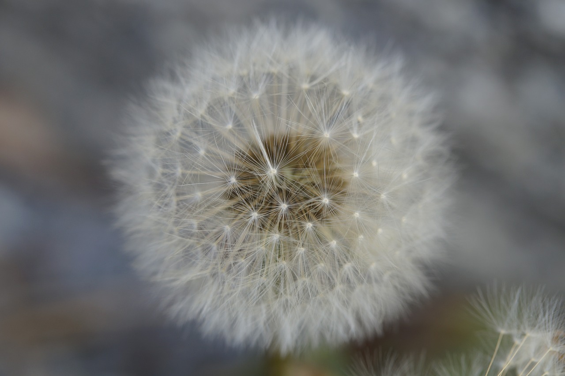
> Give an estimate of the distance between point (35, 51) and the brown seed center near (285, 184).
About 58 mm.
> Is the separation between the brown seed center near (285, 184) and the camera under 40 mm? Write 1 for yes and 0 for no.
0
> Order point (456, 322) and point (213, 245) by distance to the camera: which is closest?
Point (213, 245).
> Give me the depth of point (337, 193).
Roughly 66 mm.
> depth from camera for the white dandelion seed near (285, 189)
Maybe 65 mm.
